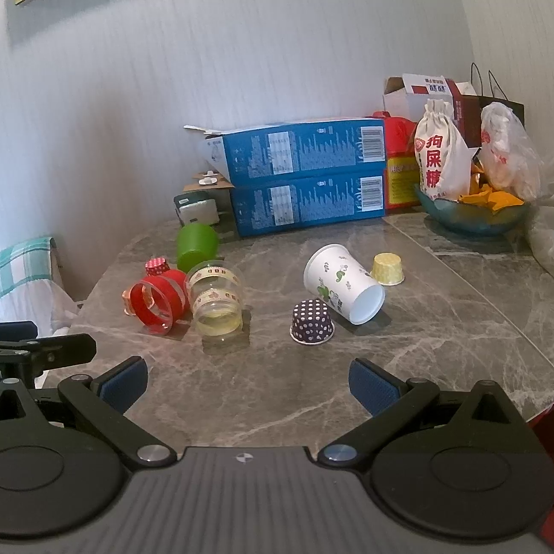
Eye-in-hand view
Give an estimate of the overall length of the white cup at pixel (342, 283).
9.8 cm
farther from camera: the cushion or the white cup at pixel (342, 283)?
The cushion
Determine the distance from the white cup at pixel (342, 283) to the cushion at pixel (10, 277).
91.1 cm
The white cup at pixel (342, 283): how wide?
5.6 cm
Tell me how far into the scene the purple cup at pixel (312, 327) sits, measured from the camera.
31.5 cm
